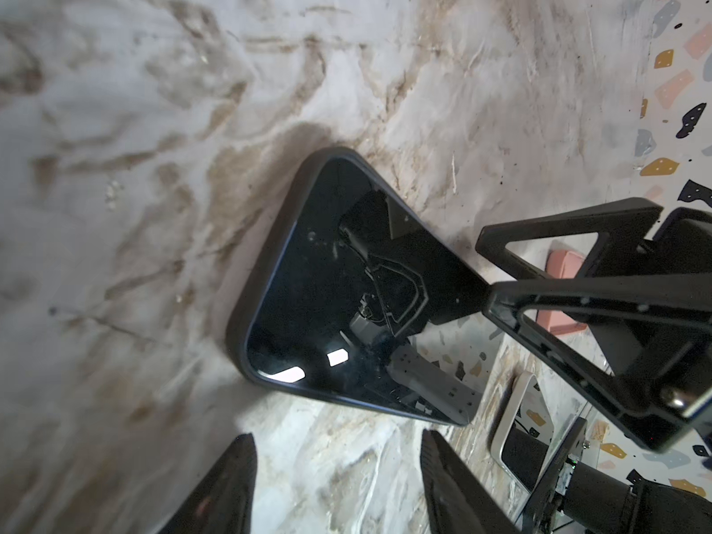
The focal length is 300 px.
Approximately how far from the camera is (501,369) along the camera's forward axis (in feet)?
0.765

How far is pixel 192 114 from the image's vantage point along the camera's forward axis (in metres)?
0.077

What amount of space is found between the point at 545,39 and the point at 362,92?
179mm

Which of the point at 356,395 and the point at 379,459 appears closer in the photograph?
the point at 356,395

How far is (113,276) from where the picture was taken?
0.069 m

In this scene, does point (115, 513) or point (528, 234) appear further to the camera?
point (528, 234)

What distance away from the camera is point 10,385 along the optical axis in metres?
0.059

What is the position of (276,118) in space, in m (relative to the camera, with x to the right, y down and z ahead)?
(-0.025, -0.042, 0.093)

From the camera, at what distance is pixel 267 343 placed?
0.089 metres

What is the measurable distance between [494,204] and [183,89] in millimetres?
175

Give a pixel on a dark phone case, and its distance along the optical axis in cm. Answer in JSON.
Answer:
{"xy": [269, 258], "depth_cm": 9.0}

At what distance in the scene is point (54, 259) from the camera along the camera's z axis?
0.062 metres

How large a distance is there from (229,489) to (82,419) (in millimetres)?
39

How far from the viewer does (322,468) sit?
12.1 centimetres

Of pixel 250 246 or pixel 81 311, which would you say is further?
pixel 250 246

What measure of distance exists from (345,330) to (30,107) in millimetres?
95

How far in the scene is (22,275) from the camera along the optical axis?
59 millimetres

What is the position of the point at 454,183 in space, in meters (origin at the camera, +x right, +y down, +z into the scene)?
(0.051, -0.040, 0.161)
